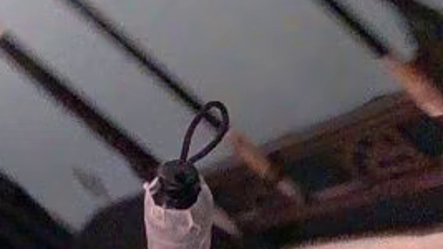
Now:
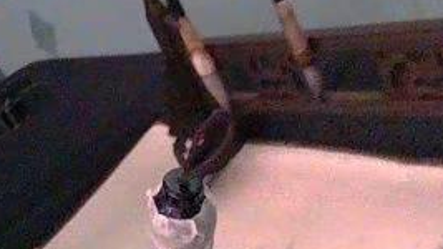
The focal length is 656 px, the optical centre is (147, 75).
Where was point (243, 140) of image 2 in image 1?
out of view
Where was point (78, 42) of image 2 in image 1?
[124, 182]
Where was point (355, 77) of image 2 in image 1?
[329, 173]
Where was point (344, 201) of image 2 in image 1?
out of view
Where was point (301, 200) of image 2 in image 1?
out of view
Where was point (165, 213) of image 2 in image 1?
on the gripper
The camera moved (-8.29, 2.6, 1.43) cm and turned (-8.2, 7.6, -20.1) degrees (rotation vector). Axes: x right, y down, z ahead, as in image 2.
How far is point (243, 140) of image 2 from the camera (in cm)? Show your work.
Same point in image 1: out of view, so can't triangulate
Estimated depth ≈ 52.1 cm
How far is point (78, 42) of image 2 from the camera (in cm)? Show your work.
Same point in image 1: (124, 182)
Lens distortion: small
Without the rotation = (124, 182) rotated by (8.2, -7.6, 20.1) degrees = (19, 60)
Disparity in x = 19 - 78 = -59 px
Pixels from centre = 19 - 147 = -128 px
Depth = (focal length × move right - pixels from centre × move ahead) / disparity = (656 × (-8.29) - (-128) × 1.43) / (-59) = (-5438.24 - (-183.04)) / (-59) = -5255.2 / (-59) = 89.1 cm
